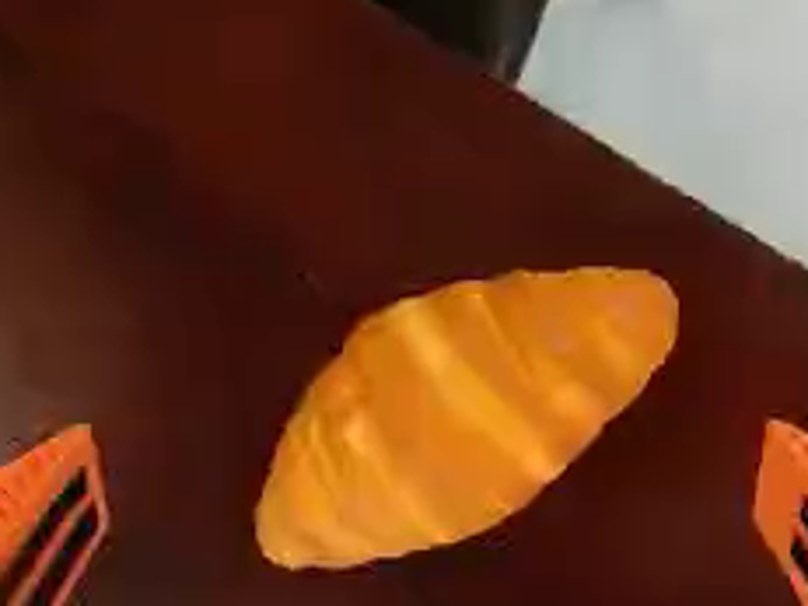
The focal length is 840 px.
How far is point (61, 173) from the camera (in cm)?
29.6
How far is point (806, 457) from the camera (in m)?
0.164
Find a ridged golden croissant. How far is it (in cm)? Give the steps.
Location: (463, 397)
Opposite edges: (270, 474), (671, 340)
Size in pixels = √((671 - 270)² + (474 - 340)²) = 423 px
Real size ≈ 12.0 cm
Depth = focal length · real size / size in pixels = 840 · 12.0 / 423 = 23.8 cm
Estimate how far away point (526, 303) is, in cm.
22.5
